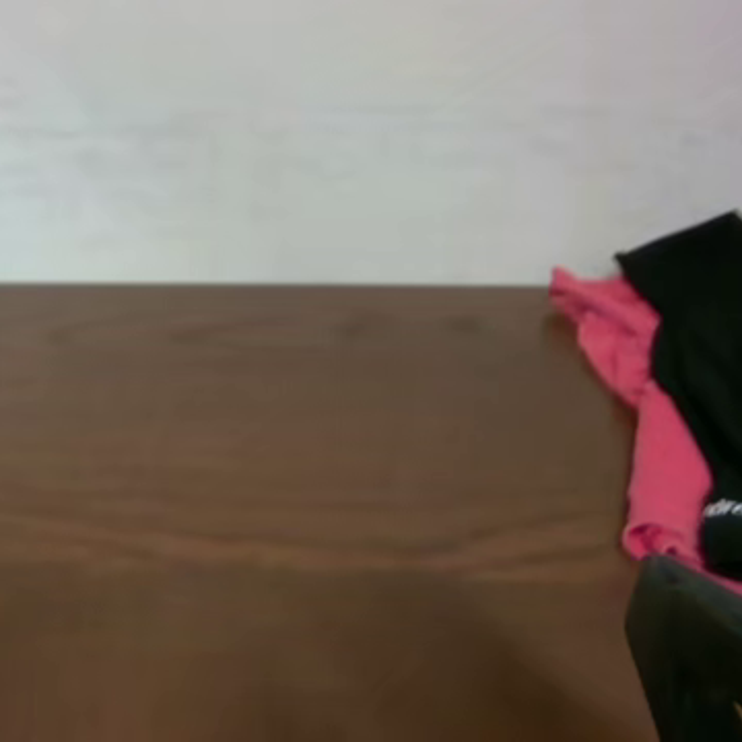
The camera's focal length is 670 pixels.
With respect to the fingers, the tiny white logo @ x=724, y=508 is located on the right.
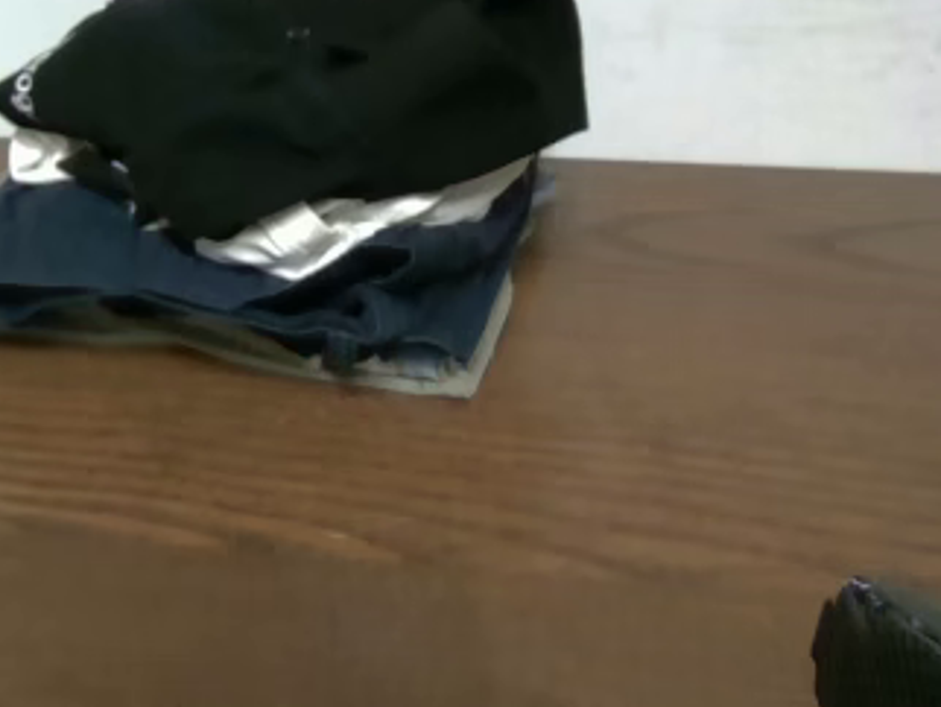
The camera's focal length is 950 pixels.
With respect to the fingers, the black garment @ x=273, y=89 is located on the left.
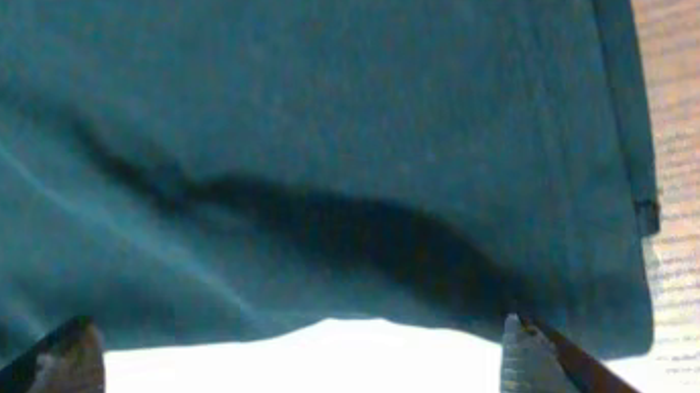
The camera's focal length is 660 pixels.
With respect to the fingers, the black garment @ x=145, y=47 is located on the left.
